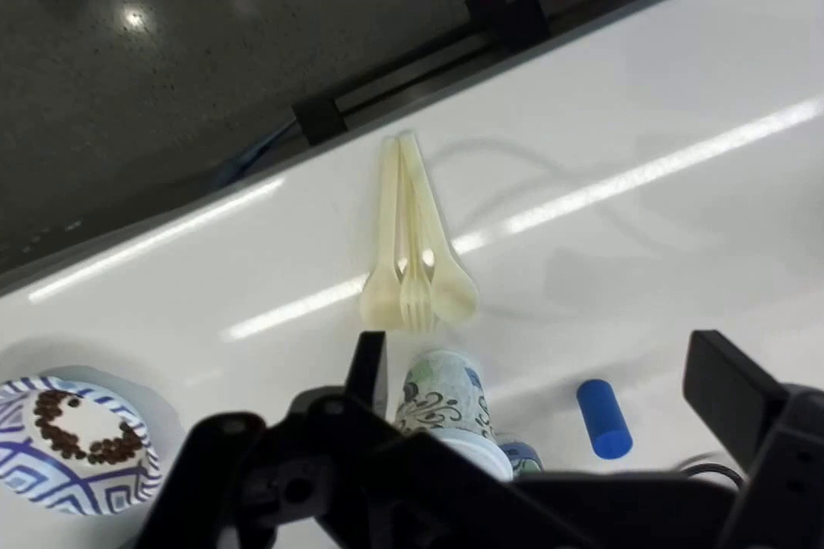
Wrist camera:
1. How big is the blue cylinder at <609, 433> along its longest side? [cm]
Approximately 6.5 cm.
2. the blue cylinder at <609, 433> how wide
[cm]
My estimate is 2.8 cm.
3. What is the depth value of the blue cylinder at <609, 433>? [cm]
Roughly 40.8 cm.
